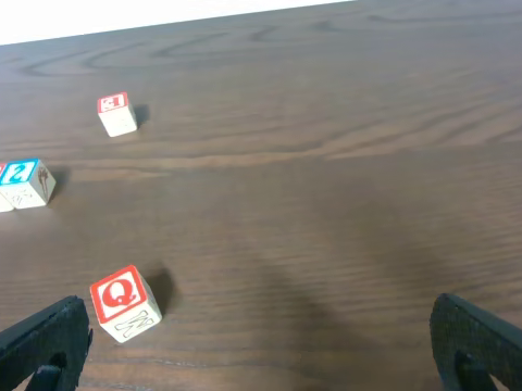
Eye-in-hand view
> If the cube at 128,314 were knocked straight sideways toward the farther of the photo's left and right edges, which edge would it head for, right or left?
Right.
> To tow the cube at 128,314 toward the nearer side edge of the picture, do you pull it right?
No.
